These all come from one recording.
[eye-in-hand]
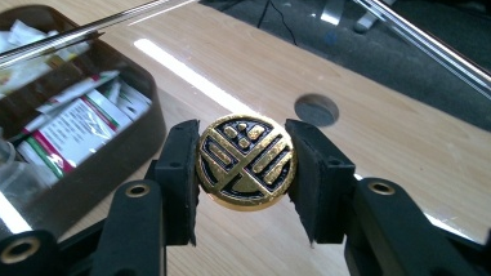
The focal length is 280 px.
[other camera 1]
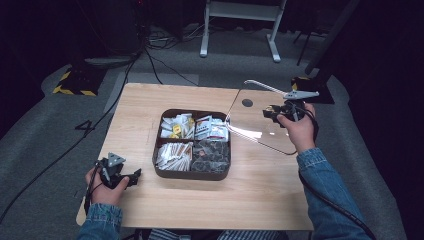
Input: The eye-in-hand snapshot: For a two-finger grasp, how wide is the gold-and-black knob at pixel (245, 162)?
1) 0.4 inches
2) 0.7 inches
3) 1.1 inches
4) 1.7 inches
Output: 3
